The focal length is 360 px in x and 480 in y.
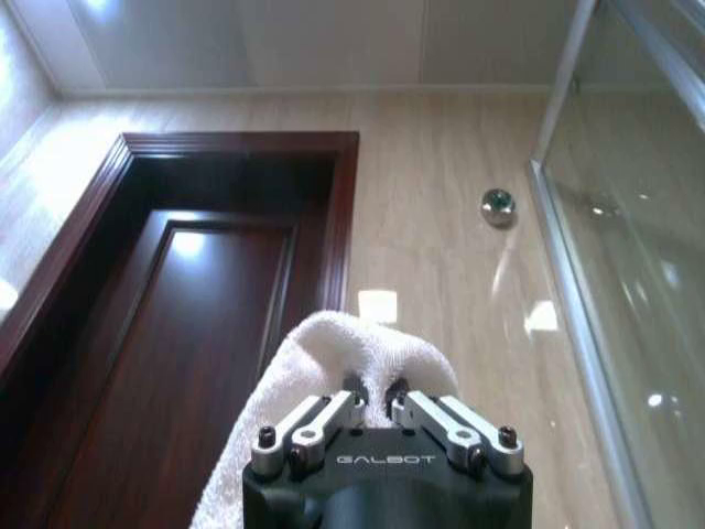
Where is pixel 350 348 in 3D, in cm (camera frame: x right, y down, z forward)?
(-0.4, 3.7, 22.6)

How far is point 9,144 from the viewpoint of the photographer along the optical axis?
1270mm

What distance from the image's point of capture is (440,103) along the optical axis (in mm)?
1297

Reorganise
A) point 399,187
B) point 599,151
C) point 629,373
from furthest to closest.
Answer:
point 399,187
point 599,151
point 629,373

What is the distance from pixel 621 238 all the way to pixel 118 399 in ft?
3.880

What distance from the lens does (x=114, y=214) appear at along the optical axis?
1115 mm

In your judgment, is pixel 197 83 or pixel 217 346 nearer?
pixel 217 346

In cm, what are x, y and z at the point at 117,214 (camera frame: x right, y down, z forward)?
(-76.6, -13.3, 112.9)

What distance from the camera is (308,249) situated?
3.654 feet

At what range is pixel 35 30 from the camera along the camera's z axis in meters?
1.313

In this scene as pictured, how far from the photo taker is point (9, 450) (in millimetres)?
809

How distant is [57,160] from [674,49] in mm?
1685

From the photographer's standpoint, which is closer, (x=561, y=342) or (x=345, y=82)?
(x=561, y=342)

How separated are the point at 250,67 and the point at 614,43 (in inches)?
44.25

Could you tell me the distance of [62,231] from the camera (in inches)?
40.19

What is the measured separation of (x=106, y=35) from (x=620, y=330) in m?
1.725

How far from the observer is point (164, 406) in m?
0.875

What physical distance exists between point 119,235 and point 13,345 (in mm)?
373

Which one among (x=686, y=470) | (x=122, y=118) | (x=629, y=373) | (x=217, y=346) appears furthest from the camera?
(x=122, y=118)

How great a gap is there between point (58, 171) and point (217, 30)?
646 millimetres

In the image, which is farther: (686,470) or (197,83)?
(197,83)

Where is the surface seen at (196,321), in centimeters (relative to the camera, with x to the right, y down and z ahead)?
(-45.0, 10.7, 99.5)

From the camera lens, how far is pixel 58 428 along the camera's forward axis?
0.858 meters
